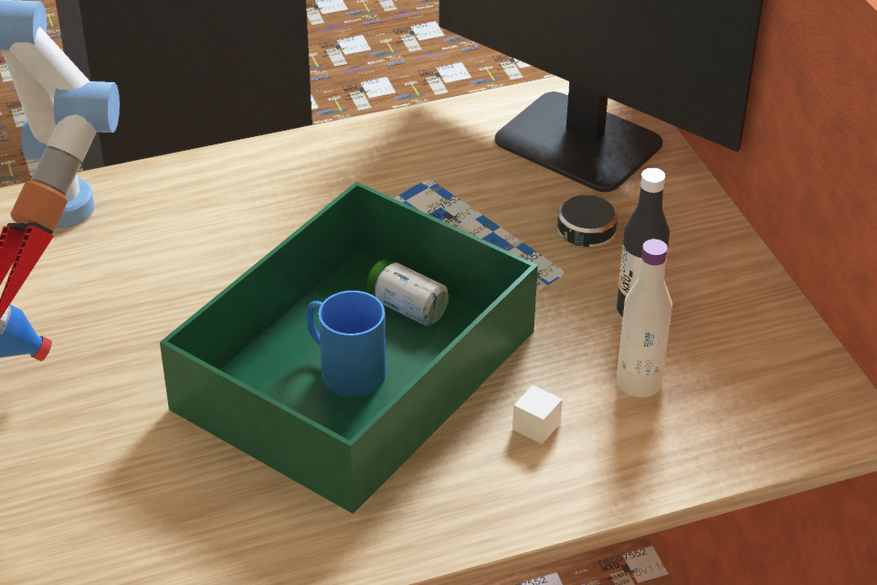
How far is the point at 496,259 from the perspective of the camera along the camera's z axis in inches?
90.45

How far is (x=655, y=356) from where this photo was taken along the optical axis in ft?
7.25

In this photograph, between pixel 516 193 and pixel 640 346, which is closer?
pixel 640 346

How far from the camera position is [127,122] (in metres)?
3.33

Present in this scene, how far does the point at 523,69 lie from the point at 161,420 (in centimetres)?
234.3

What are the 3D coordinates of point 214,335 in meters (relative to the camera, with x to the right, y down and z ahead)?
(-0.290, 0.055, 2.236)

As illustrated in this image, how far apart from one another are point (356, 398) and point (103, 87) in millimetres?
516

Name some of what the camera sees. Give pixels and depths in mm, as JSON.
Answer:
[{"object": "jar", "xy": [407, 292], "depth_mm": 2320}, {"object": "mug", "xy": [350, 342], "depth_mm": 2180}]

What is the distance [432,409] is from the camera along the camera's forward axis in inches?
85.51

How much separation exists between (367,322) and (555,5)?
595 mm

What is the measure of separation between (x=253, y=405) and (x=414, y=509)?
233mm

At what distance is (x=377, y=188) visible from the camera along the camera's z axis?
2575mm

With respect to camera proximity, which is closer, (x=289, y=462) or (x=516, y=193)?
(x=289, y=462)

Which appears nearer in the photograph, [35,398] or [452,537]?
[452,537]

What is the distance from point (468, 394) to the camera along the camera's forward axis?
2.25m

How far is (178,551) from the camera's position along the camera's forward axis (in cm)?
205.6

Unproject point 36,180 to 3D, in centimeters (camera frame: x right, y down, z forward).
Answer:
(-51.2, -14.2, 219.9)

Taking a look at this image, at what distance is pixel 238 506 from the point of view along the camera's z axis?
2.11 metres
